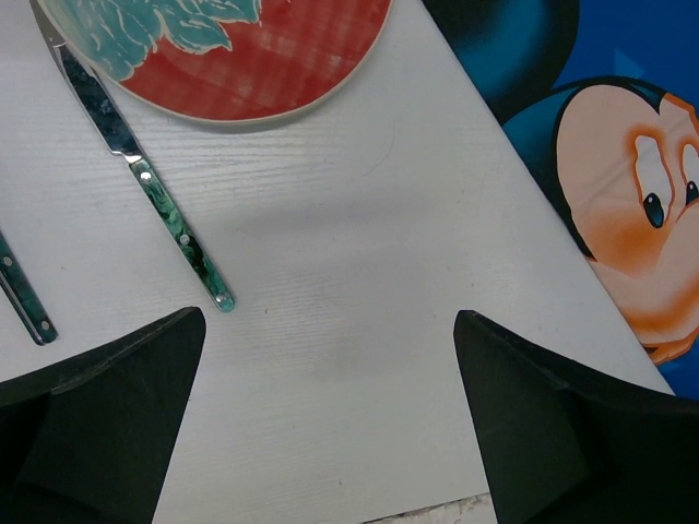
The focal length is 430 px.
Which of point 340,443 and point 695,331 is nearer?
point 340,443

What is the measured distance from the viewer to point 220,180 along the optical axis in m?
0.29

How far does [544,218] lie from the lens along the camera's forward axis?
1.124 ft

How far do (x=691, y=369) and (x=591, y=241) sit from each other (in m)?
0.18

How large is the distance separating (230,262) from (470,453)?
0.26 metres

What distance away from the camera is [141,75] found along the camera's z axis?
0.25 metres

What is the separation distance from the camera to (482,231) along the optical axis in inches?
13.11

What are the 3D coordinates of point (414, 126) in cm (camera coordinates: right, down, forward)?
(5.0, -10.3, 30.7)

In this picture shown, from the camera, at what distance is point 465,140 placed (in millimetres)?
317

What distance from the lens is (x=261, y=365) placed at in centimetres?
31.3

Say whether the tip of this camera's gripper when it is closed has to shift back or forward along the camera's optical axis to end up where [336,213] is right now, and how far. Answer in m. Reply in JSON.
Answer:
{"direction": "forward", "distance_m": 0.157}

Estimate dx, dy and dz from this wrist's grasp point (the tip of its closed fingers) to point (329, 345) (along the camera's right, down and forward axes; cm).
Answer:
(-0.6, 4.0, 17.2)

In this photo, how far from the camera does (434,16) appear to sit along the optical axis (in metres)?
0.30

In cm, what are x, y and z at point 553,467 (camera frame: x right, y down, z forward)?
(4.0, 3.8, 8.0)

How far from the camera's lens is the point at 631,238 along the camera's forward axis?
363 millimetres

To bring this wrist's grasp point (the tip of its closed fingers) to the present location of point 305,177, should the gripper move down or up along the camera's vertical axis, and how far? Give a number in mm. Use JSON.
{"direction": "up", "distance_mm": 81}

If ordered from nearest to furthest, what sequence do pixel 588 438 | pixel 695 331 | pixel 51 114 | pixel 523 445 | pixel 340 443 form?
pixel 588 438, pixel 523 445, pixel 51 114, pixel 340 443, pixel 695 331

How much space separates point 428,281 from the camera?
0.33 metres

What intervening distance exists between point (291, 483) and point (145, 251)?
0.682ft

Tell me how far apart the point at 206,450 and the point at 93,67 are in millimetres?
264

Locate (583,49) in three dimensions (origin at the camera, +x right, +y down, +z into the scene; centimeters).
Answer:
(18.4, -16.9, 32.5)

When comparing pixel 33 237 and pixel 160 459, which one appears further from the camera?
pixel 33 237

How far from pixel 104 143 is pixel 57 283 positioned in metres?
0.10

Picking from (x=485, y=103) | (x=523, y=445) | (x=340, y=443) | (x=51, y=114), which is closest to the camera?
(x=523, y=445)

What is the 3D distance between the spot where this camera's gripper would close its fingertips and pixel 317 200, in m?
0.17

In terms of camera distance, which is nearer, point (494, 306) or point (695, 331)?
point (494, 306)

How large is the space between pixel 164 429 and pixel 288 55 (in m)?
0.24
